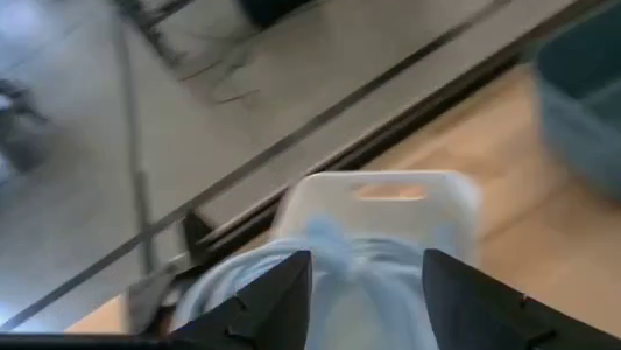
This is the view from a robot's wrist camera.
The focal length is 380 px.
Is the white plastic bin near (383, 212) positioned to the left or right of the gripper in this frame? right
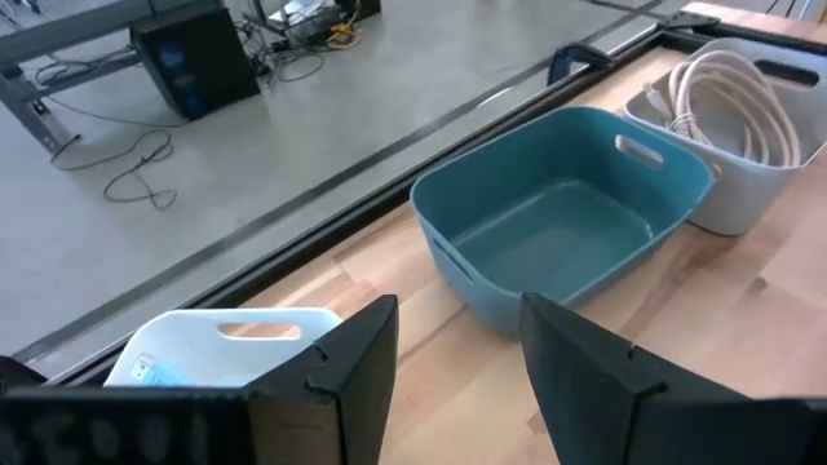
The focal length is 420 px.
Is the bin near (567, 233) positioned to the left or right of the gripper in this frame? right
